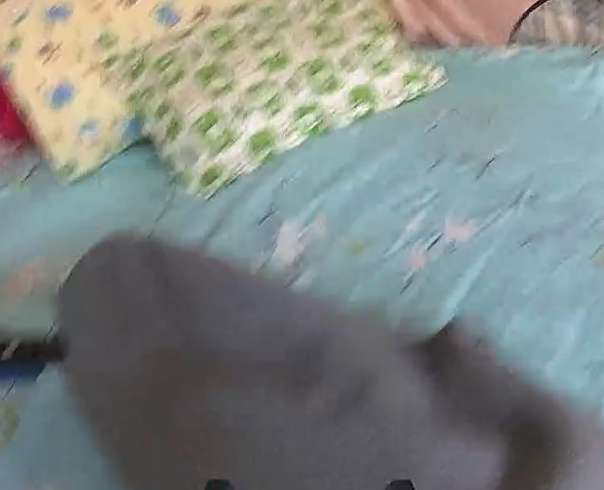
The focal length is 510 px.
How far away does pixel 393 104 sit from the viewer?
0.575 metres

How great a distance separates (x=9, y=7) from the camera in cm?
51.4

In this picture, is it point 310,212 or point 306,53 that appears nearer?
point 310,212

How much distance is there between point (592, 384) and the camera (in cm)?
20.9

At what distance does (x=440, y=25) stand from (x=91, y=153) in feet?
1.525

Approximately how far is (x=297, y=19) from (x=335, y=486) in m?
0.534

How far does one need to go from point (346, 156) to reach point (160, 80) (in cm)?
22.8

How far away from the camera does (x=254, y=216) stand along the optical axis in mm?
438

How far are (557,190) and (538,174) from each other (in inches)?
1.15

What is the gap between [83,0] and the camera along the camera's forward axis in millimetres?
540

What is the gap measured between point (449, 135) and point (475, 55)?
17.5cm

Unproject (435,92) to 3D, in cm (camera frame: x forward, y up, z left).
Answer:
(57.3, 18.6, -15.4)

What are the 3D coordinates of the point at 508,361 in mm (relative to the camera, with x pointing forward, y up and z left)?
(236, -55, -104)

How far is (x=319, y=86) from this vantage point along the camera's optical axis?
1.816 feet

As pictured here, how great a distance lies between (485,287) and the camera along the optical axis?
28.6 centimetres

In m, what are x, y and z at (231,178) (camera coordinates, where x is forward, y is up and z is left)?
(0.522, 0.070, 0.072)

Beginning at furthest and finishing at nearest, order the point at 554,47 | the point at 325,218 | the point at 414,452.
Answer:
the point at 554,47 → the point at 325,218 → the point at 414,452

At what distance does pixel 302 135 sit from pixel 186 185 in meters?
0.137

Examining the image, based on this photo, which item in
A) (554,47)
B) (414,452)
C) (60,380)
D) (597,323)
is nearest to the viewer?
(414,452)

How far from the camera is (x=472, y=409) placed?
0.189 m

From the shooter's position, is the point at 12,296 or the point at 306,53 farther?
the point at 306,53

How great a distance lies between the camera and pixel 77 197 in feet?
1.843

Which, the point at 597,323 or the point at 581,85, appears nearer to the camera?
the point at 597,323
